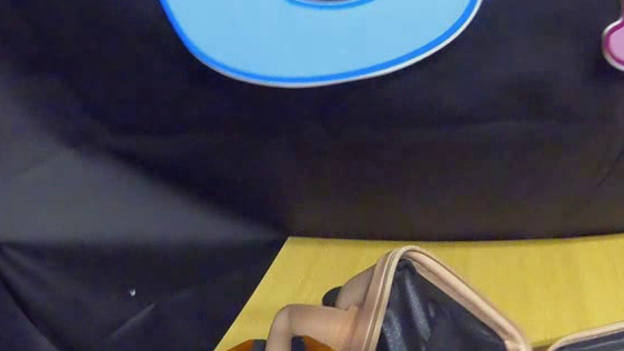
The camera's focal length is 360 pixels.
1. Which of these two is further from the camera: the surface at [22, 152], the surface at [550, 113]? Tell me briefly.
The surface at [22, 152], it's more distant.
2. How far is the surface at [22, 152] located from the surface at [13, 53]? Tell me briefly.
Estimated: 19.1 cm.
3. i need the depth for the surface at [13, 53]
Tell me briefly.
The surface at [13, 53] sits about 37.8 cm away.
